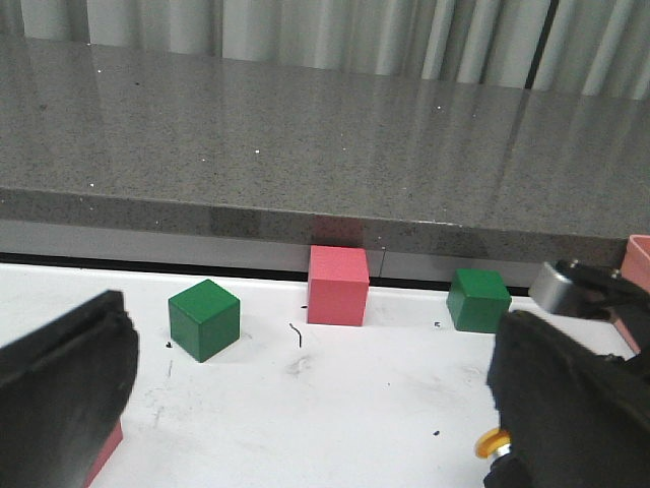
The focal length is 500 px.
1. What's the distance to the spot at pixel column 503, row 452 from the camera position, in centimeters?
33.4
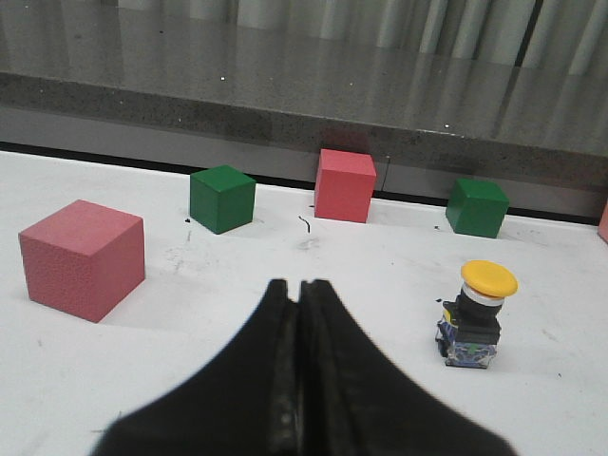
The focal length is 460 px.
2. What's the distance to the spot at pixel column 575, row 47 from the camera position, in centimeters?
112.0
